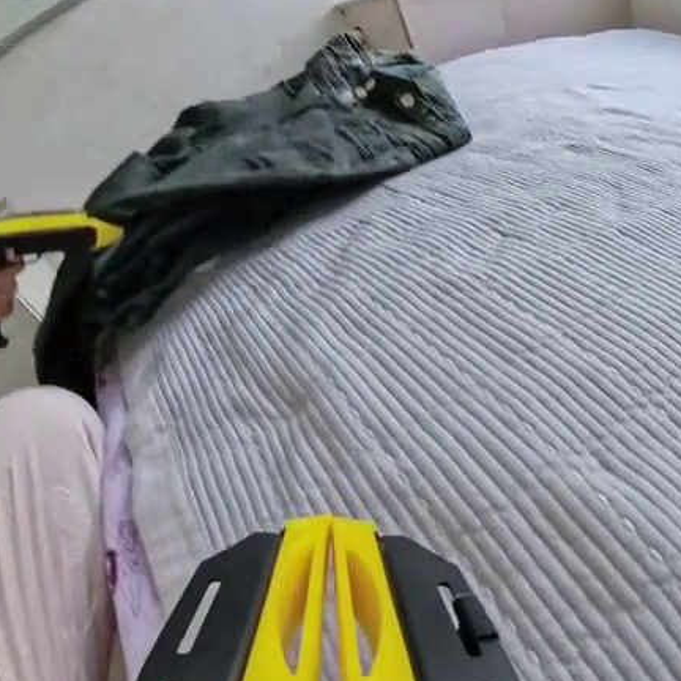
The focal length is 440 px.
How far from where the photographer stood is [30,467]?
30.1 centimetres

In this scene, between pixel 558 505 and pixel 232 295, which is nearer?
pixel 558 505

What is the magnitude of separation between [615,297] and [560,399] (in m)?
0.109

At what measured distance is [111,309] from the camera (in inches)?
21.95

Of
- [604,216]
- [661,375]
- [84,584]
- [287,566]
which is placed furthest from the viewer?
[604,216]

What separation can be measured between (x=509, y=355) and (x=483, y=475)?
0.293 feet

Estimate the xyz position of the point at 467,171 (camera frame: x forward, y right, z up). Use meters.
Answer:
(0.526, 0.146, 0.211)

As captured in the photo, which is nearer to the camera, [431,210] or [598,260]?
[598,260]

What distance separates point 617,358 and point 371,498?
0.554 feet

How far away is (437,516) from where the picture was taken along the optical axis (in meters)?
0.200

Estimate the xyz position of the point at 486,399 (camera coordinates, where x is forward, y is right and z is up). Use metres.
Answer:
(0.245, 0.083, -0.030)

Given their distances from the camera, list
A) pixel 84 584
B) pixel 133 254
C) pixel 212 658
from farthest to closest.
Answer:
1. pixel 133 254
2. pixel 84 584
3. pixel 212 658

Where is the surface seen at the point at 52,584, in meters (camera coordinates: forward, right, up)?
(0.264, -0.230, -0.168)

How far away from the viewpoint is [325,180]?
570 mm

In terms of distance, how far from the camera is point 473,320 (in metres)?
0.305

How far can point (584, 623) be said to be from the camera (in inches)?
5.38

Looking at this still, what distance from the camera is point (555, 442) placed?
0.208 metres

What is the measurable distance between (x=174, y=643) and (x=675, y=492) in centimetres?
21.6

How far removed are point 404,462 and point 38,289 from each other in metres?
1.260

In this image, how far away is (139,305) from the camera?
0.523 metres

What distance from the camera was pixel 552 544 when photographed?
16.8cm

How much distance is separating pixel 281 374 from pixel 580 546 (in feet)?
0.768
